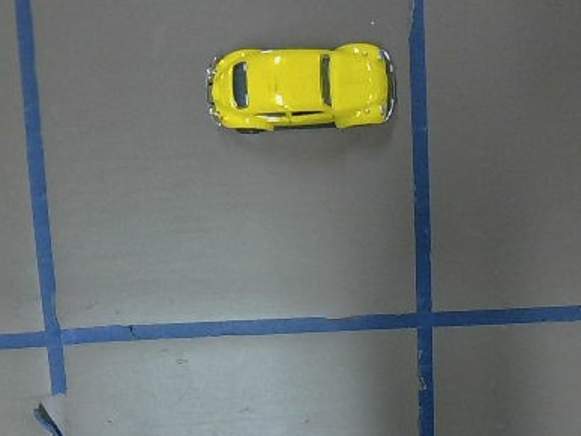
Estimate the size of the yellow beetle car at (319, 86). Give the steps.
Actual span ≈ 11.4 cm
Opposite edges: (207, 93), (393, 83)
Span in pixels = √((393 − 207)² + (93 − 83)²) = 186 px
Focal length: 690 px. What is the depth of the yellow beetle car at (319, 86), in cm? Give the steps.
Depth = focal length × actual span ÷ span in pixels = 690 × 11.4 ÷ 186 = 42.3 cm
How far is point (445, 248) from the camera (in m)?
0.448
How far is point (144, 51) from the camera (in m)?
0.432
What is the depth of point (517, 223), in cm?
44.6
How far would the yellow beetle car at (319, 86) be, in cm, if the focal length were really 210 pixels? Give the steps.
Depth = focal length × actual span ÷ span in pixels = 210 × 11.4 ÷ 186 = 12.9 cm
